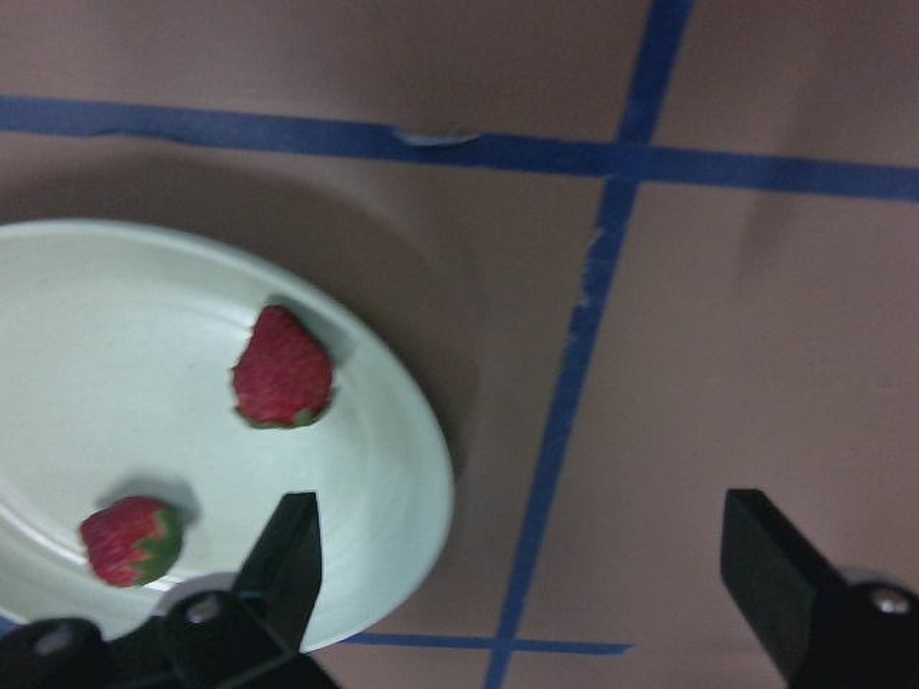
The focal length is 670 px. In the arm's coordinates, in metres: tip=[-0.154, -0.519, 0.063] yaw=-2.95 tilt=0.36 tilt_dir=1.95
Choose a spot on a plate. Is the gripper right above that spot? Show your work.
Plate: pixel (125, 319)
Spot straight below the gripper: (494, 352)
Gap right in the image ≈ -0.106 m
Gap up in the image ≈ 0.024 m
Image right, in the arm's axes = (cos(yaw), sin(yaw)) = (cos(-2.95), sin(-2.95)) = (-0.982, -0.190)
Image up, in the arm's axes = (-sin(yaw), cos(yaw)) = (0.190, -0.982)
Move = gap right * image right + gap up * image up = -0.106 * (-0.982, -0.190) + 0.024 * (0.190, -0.982) = (0.109, -0.003) m
Target = tip + move = (-0.154, -0.519) + (0.109, -0.003) = (-0.045, -0.522) m
Length of the move = sqrt(0.109^2 + (-0.003)^2) = 0.109 m
Lined up (within 0.02 m)? 0.109 >= 0.02, so no
